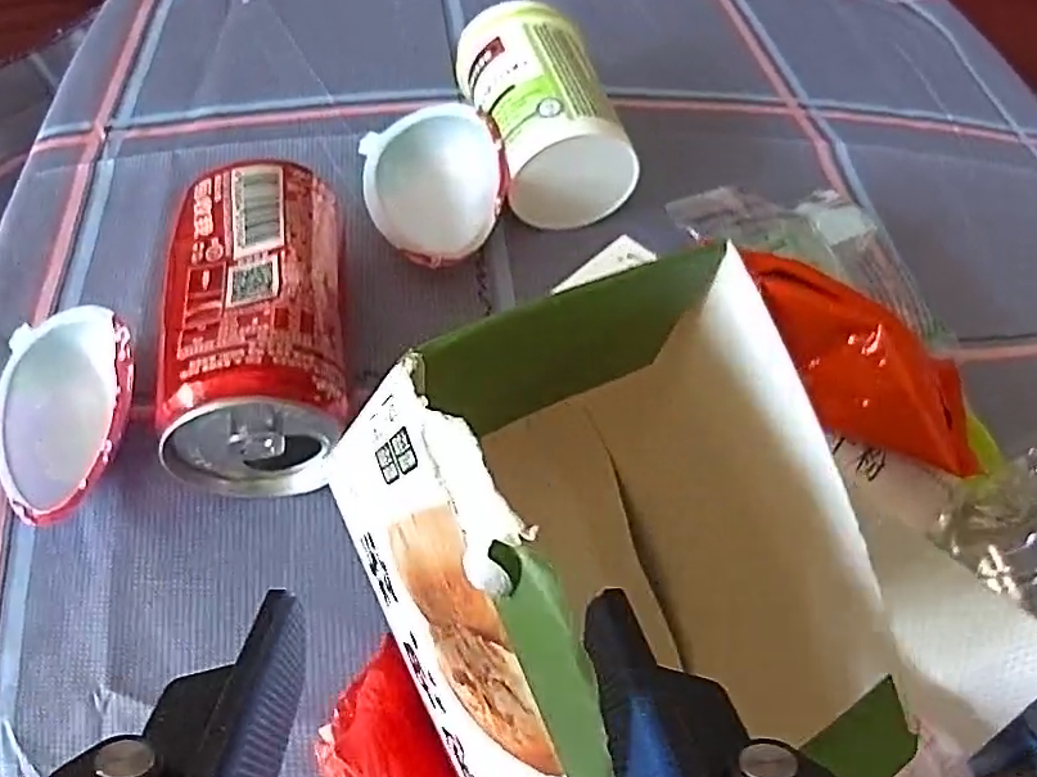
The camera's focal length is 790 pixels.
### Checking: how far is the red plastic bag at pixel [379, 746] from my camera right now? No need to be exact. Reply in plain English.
It's roughly 0.17 metres from the lens.

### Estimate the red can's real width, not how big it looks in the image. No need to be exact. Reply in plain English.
roughly 0.05 metres

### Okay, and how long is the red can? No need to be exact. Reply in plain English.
I'd guess 0.10 metres.

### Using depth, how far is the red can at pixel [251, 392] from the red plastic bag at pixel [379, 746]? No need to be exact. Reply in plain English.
Roughly 0.09 metres.

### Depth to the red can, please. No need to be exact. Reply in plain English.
0.19 metres from the camera.

